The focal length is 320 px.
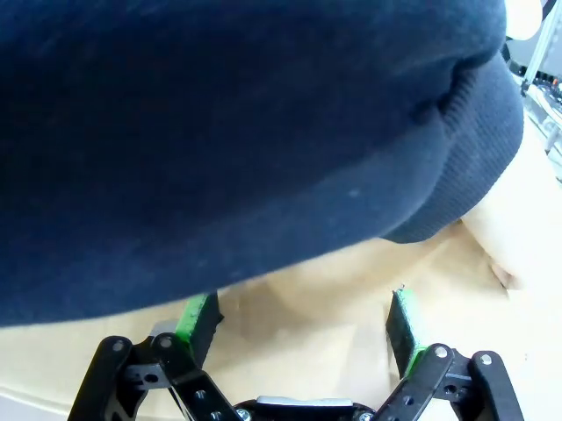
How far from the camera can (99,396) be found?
7.4 centimetres

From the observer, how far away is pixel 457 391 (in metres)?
0.09

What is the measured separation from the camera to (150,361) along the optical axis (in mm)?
92

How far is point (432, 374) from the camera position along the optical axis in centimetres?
8.4

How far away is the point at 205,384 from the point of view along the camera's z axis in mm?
82

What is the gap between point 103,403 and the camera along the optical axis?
0.236 feet
